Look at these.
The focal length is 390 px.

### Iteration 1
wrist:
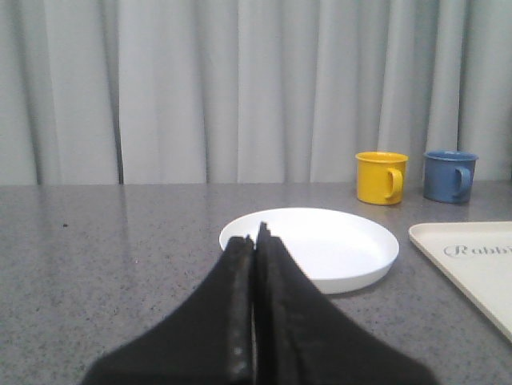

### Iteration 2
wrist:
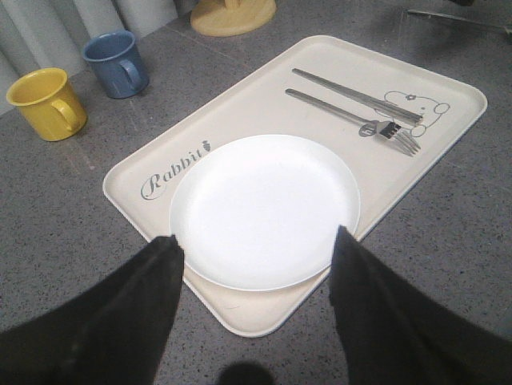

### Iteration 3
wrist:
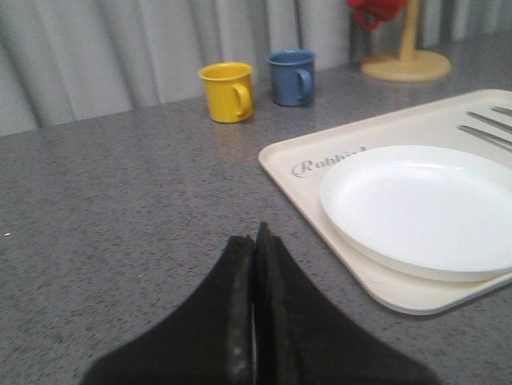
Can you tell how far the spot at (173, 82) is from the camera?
65.7 cm.
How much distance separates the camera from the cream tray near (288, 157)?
Its depth is about 46.5 cm.
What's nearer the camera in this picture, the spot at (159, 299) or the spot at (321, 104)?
The closer one is the spot at (159, 299).
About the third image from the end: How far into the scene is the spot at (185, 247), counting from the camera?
About 44.4 cm from the camera.
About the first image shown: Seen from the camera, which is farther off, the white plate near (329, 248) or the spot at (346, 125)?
I'd go with the spot at (346, 125).
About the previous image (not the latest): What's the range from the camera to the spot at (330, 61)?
54.5 cm.
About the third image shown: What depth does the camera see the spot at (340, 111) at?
It's about 57.5 cm away.
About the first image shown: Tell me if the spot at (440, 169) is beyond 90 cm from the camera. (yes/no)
No
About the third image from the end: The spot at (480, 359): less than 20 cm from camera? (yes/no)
No
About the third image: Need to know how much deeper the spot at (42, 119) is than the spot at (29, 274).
My estimate is 28.9 cm.
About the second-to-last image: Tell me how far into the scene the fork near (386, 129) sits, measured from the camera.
About 42.5 cm from the camera.
